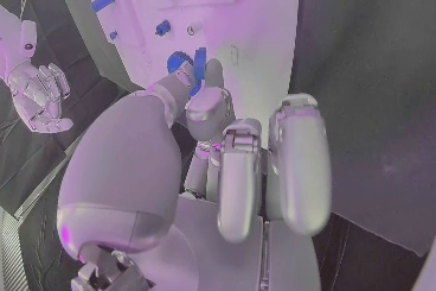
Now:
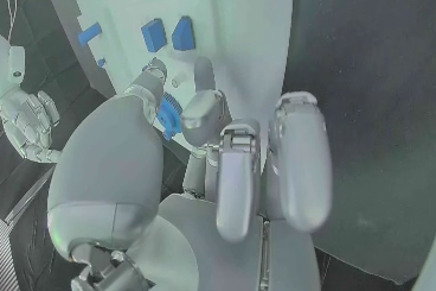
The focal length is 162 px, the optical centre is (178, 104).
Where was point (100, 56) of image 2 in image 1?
[111, 29]
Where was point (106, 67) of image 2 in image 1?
[116, 40]
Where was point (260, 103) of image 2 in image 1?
[278, 35]
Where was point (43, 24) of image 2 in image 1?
[52, 17]
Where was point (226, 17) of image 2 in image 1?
out of view
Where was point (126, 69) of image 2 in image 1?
[139, 36]
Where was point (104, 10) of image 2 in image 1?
out of view
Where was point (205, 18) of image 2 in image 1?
out of view
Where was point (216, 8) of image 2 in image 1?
out of view
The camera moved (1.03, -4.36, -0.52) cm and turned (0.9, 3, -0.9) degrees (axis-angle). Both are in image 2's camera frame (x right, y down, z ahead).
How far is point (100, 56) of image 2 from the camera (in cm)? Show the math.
Same point in image 1: (111, 29)
Lens distortion: too large to triangulate
Estimated depth: about 31.5 cm
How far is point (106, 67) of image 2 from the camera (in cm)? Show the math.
Same point in image 1: (116, 40)
Lens distortion: too large to triangulate
Estimated depth: about 32.4 cm
